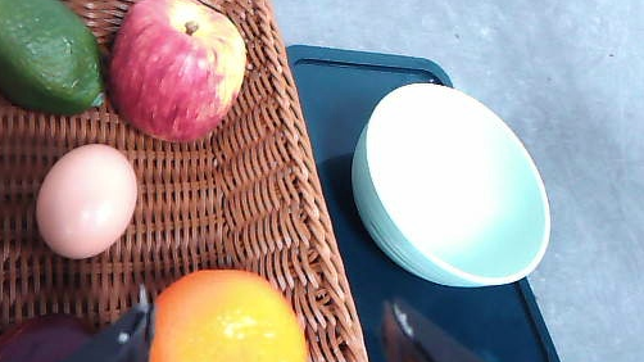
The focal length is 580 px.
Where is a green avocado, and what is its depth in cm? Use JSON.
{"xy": [17, 35], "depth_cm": 27.6}
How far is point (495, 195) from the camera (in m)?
0.412
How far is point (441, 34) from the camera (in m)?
0.530
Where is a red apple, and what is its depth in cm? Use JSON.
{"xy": [178, 54], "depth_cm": 28.7}
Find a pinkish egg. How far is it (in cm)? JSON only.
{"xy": [85, 204], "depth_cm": 26.6}
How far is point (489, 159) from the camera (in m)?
0.414
